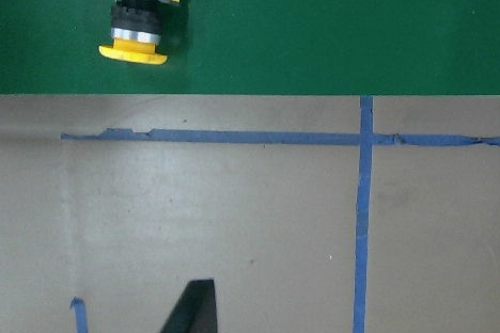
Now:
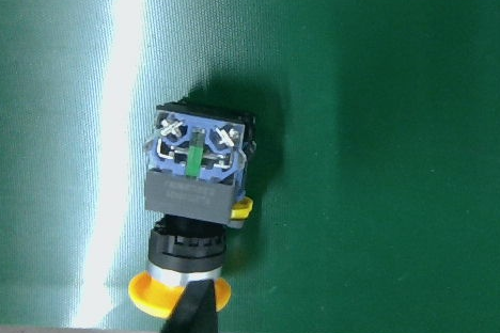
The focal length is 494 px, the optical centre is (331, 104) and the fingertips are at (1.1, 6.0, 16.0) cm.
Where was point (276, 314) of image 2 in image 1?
[201, 82]
